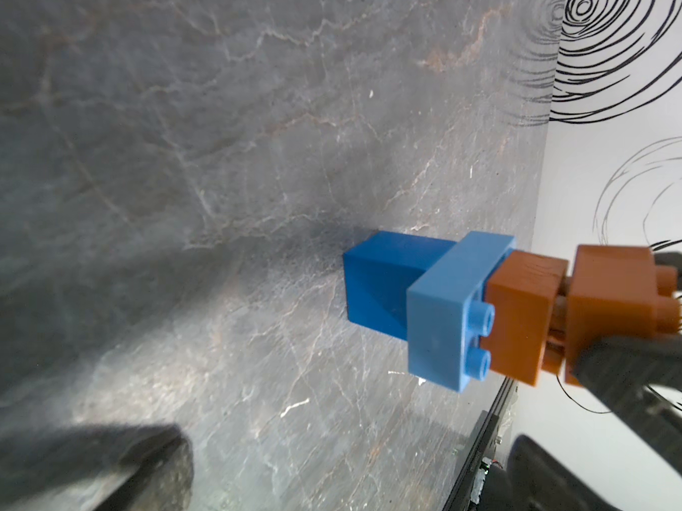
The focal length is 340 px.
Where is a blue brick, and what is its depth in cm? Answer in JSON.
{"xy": [450, 315], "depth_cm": 10.0}
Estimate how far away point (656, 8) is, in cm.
45.2
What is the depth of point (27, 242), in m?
0.06
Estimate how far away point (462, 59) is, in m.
0.21
